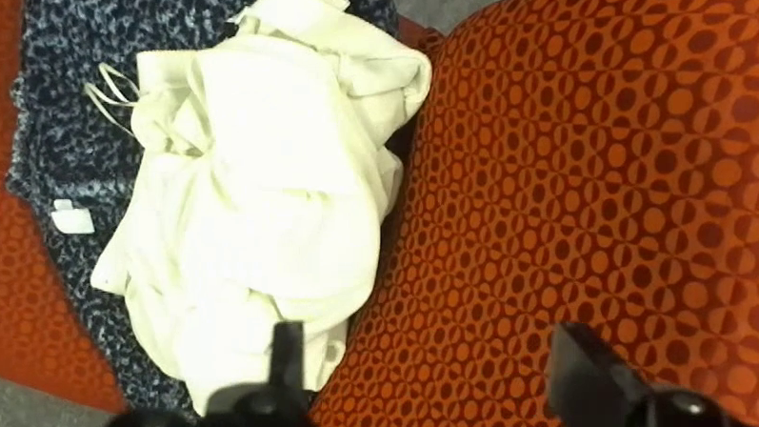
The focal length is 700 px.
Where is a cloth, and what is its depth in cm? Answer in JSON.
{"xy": [269, 113], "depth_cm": 50.3}
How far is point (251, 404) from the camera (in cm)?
12.2
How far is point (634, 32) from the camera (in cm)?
37.1
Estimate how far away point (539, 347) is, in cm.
42.5
